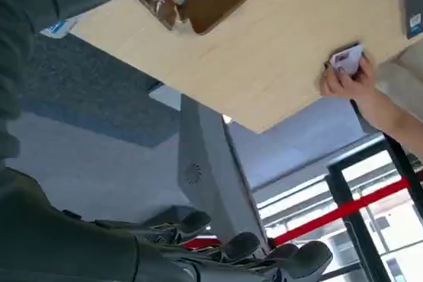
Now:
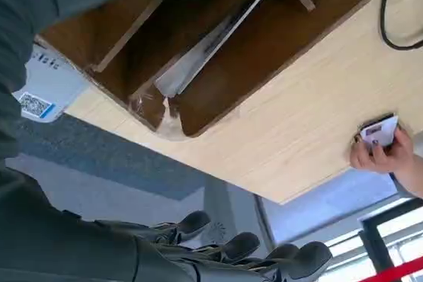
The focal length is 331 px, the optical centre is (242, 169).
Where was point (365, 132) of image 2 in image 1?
[334, 58]
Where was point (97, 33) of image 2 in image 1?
out of view
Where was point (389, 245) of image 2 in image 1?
[353, 189]
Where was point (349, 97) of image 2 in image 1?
[321, 25]
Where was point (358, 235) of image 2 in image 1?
[324, 180]
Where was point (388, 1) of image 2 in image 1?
out of view
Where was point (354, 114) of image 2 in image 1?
[323, 44]
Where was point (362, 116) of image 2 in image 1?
[331, 47]
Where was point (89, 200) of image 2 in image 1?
[61, 150]
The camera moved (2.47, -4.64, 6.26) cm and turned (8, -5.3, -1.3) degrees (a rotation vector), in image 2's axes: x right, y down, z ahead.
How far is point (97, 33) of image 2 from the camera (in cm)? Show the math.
Same point in image 1: out of view, so can't triangulate
Estimated depth ≈ 18.4 cm
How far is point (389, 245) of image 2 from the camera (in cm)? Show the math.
Same point in image 1: (353, 189)
Lens distortion: small
Corrected for the turn = (353, 189) rotated by (-8, 5.3, 1.3) degrees = (390, 241)
Disparity in y = 241 - 245 = -4 px, too small to triangulate
Estimated depth ≈ 360.1 cm
